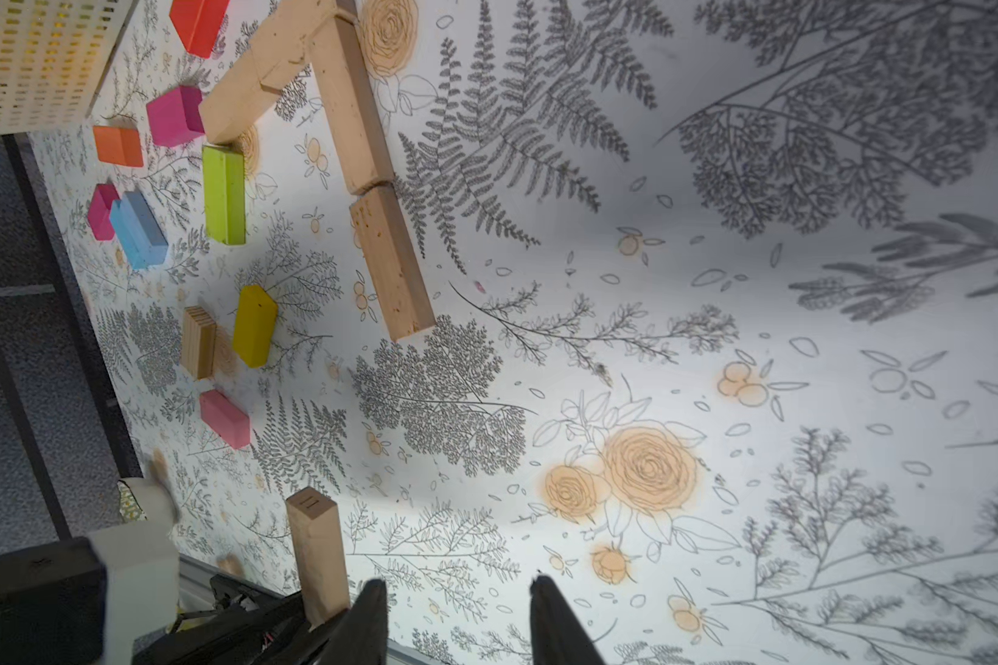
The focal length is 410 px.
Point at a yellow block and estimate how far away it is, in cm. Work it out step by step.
Pixel: (254, 327)
Opposite edges: (248, 365), (261, 287)
Apparent size = √((261 - 248)² + (365 - 287)²) = 79 px
True size ≈ 6.2 cm
Depth = focal length × true size / apparent size = 410 × 6.2 / 79 = 32.2 cm
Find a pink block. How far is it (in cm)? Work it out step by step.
Pixel: (224, 418)
Opposite edges: (201, 394), (250, 443)
Apparent size = √((250 - 201)² + (443 - 394)²) = 69 px
True size ≈ 6.5 cm
Depth = focal length × true size / apparent size = 410 × 6.5 / 69 = 38.6 cm
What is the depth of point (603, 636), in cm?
22.1
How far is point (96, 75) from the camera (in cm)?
36.9
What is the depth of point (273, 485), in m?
0.390
